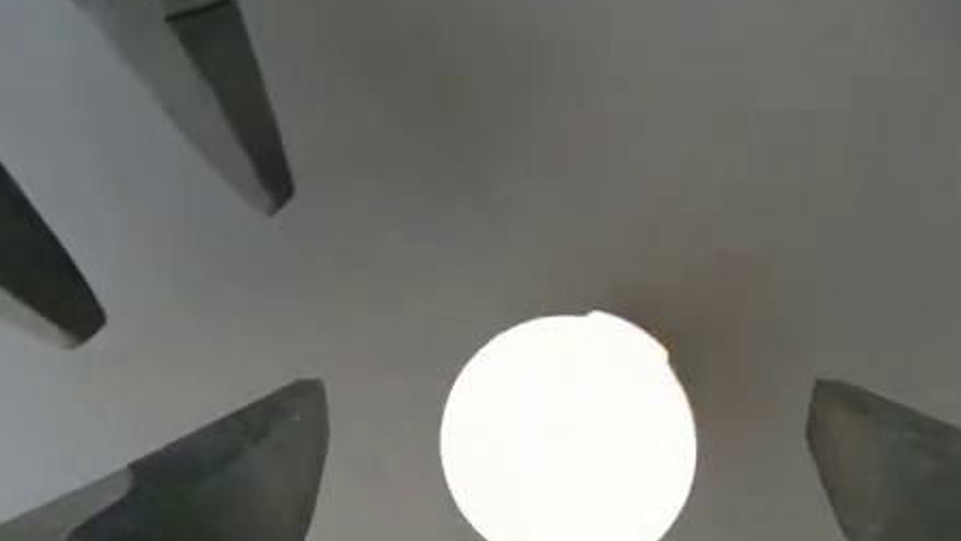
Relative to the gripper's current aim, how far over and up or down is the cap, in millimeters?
left 0 mm / down 11 mm
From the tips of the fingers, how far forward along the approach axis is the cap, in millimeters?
12 mm
